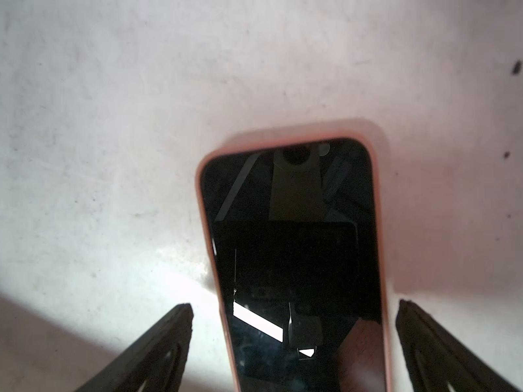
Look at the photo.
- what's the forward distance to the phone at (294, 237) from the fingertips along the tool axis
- 1.9 cm
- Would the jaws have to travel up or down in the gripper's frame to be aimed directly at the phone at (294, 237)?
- up
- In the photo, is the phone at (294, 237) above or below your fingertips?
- above
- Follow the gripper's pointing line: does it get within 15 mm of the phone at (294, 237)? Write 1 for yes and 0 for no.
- 0
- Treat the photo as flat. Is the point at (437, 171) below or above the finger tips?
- above
